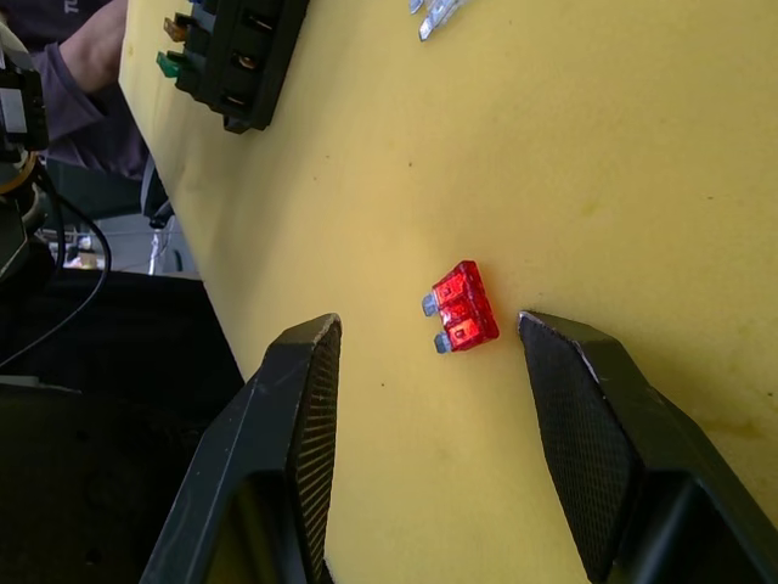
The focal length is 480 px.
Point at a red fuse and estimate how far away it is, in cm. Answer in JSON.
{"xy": [457, 298], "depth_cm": 11.0}
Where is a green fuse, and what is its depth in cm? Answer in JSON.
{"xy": [172, 69], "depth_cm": 18.1}
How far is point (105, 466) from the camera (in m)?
0.23
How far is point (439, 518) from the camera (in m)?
0.12
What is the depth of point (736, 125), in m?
0.07
